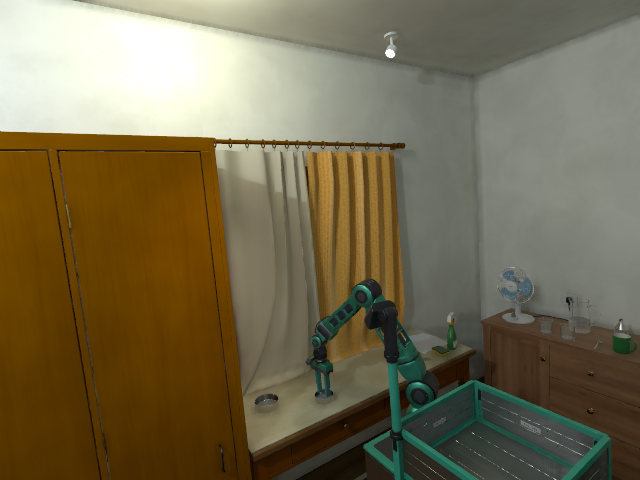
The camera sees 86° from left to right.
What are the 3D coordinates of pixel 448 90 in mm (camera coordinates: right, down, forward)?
(1007, -1172, 2716)

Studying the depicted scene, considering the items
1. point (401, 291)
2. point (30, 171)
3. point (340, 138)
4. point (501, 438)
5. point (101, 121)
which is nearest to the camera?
point (30, 171)

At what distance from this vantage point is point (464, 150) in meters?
2.855

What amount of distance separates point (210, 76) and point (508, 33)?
1.781 m

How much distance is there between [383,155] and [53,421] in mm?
2063

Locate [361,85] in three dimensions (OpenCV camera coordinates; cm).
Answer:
(27.1, -101.0, 226.4)

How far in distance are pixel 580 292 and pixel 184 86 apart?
2.803 m

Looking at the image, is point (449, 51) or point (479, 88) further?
point (479, 88)

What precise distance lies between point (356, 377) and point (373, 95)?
5.871ft

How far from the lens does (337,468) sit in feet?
7.517

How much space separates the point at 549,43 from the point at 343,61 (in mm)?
1391

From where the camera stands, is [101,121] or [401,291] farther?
[401,291]

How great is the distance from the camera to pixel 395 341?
1123 mm

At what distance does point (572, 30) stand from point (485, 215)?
53.27 inches

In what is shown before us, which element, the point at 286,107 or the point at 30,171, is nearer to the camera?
the point at 30,171

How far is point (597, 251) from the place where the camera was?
229.2 cm

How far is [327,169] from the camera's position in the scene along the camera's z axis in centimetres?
205.3

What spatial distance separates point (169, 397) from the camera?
1.243 metres

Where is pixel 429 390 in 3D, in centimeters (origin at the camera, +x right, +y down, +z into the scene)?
(43.8, 60.3, 138.7)

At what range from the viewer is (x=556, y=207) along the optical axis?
2.465 m

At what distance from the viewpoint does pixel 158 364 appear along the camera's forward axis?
3.998 feet

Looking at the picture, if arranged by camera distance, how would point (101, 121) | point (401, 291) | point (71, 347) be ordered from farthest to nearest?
point (401, 291)
point (101, 121)
point (71, 347)

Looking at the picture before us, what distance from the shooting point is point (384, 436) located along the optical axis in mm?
1466
